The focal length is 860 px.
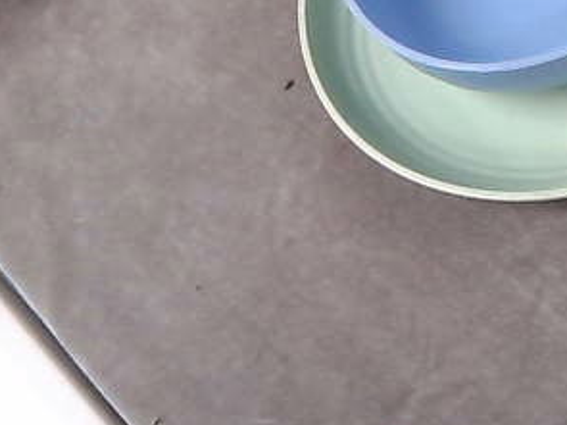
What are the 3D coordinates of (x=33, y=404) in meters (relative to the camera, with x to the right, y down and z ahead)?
(-0.107, 0.083, 0.381)

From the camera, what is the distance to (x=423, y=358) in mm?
318

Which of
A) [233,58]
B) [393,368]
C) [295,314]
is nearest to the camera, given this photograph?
[393,368]

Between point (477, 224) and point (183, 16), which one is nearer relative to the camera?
point (477, 224)

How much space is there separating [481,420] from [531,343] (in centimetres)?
3.3

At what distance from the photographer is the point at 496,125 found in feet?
1.10

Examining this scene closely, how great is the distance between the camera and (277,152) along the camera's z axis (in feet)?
1.24

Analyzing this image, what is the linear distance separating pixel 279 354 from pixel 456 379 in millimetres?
73

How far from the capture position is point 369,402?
0.32m

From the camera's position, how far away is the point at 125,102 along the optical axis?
1.391 ft

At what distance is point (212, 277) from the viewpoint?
369 mm

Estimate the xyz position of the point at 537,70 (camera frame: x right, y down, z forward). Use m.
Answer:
(0.080, -0.045, 0.269)

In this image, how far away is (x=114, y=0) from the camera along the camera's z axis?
1.480 ft

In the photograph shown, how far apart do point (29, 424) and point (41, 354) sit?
30 millimetres

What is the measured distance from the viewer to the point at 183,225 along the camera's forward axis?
385 mm

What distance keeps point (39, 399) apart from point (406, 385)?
0.16 meters

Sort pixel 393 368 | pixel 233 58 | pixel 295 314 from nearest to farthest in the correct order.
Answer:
pixel 393 368 → pixel 295 314 → pixel 233 58

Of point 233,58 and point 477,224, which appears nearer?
point 477,224

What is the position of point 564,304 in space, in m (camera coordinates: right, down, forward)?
(0.101, 0.033, 0.303)

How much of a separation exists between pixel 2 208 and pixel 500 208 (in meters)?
0.24

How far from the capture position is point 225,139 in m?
0.39

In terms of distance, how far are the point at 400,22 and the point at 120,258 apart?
0.16m

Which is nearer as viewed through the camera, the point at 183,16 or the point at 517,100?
the point at 517,100
